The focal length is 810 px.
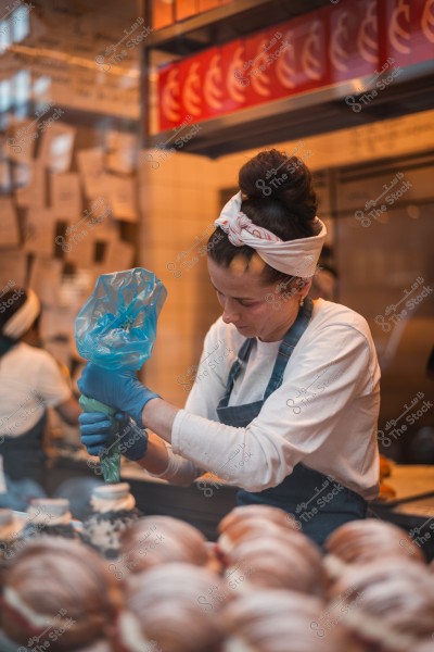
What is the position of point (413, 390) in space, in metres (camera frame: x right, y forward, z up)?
(0.99, 4.08, -0.32)

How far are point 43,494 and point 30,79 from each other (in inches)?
103

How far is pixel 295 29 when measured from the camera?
3035mm

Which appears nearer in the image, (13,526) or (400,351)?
(13,526)

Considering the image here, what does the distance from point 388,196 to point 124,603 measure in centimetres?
342

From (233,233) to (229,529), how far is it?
2.39 ft

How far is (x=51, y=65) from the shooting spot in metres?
4.84

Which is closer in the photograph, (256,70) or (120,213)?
(256,70)

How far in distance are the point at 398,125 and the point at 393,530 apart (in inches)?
136

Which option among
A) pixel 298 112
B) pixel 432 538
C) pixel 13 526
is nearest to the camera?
pixel 13 526

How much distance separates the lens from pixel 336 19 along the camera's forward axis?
2895mm

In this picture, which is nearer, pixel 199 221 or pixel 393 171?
pixel 393 171

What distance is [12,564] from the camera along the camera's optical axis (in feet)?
3.56

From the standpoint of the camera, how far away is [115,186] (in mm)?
4992

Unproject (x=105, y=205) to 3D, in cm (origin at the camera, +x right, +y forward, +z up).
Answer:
(-68, 496, 73)

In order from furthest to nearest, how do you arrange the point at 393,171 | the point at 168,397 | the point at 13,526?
the point at 168,397
the point at 393,171
the point at 13,526

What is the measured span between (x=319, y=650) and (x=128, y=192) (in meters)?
4.41

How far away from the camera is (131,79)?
501 cm

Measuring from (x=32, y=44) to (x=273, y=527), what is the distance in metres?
4.28

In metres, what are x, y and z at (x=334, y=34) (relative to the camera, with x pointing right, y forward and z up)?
(0.42, 2.91, 1.05)

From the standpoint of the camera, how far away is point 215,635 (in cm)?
89

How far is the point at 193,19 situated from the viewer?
3.30 metres

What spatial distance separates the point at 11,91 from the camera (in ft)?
16.0
